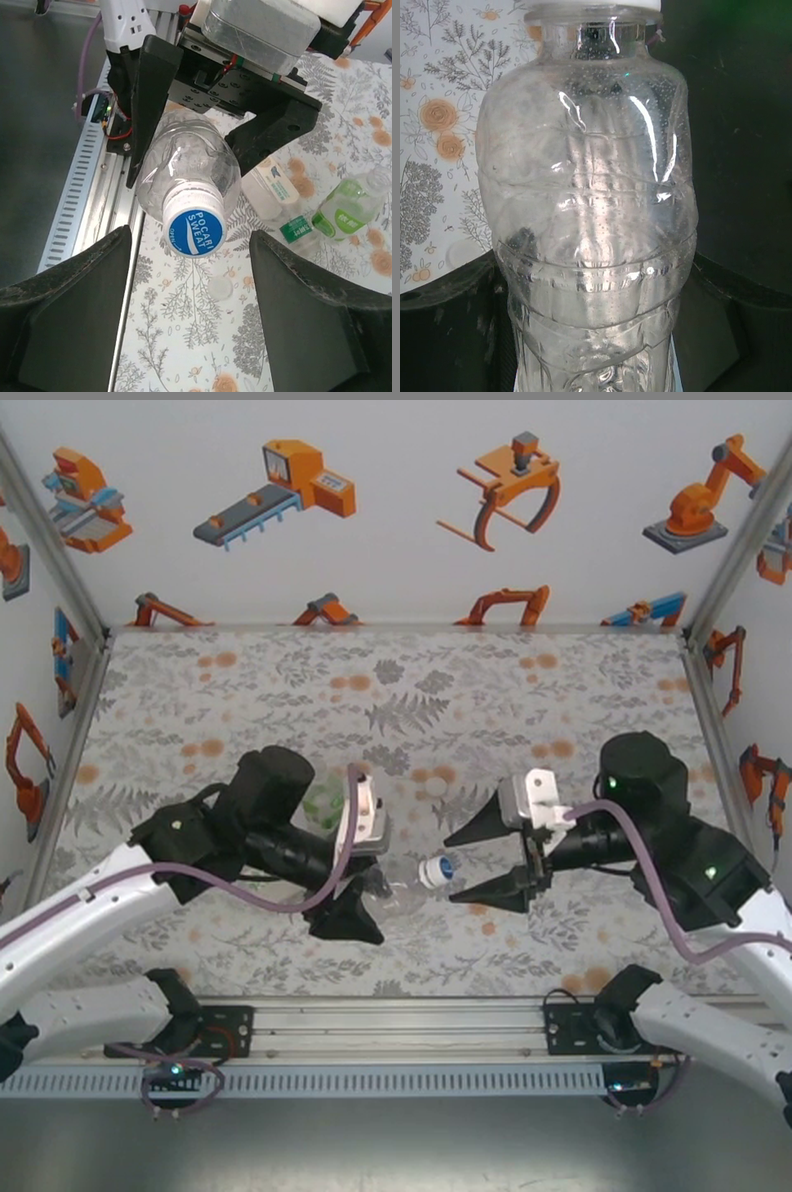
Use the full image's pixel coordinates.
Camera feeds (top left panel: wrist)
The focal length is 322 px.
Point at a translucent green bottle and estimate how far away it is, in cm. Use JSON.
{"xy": [351, 204], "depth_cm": 41.3}
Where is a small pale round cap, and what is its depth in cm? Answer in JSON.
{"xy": [219, 286], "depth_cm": 45.5}
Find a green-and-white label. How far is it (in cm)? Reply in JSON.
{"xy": [296, 228], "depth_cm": 46.5}
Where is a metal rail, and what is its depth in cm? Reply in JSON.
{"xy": [94, 180], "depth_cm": 52.0}
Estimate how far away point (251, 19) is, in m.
0.120
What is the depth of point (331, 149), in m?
0.600
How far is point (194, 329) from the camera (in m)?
0.428
